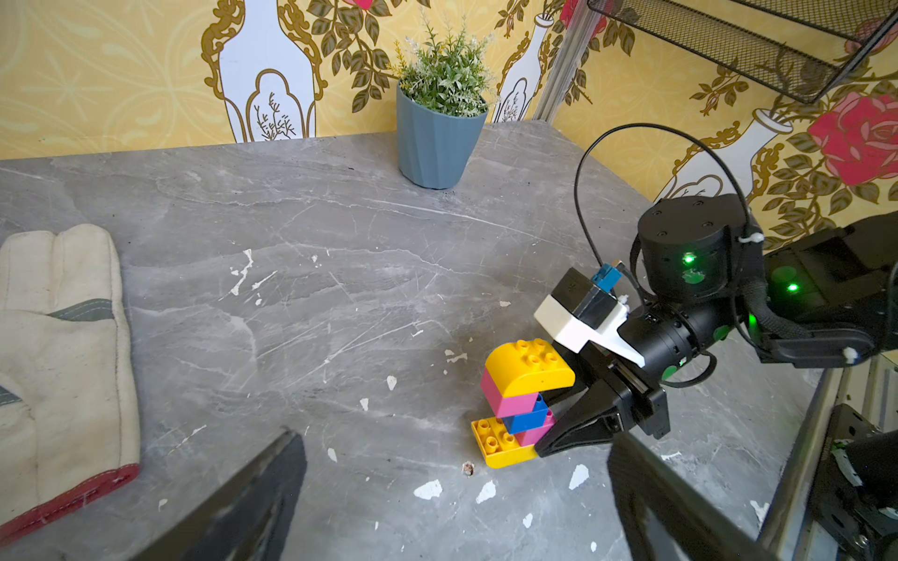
Looking at the image, is the pink brick at x=506, y=406 situated on the gripper's left or right? Answer in JSON. Answer: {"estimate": "right"}
I'm aiming for the yellow curved brick at x=525, y=365: left or right from here? Answer in JSON. Answer: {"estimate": "right"}
What's the approach-axis offset to the pink brick at x=506, y=406 from the fingertips? Use cm. Answer in JSON. Answer: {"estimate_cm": 9.0}
Quick check: fingertips to the yellow curved brick at x=525, y=365, along the approach axis, how far? Use cm. Answer in JSON. Answer: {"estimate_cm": 9.9}
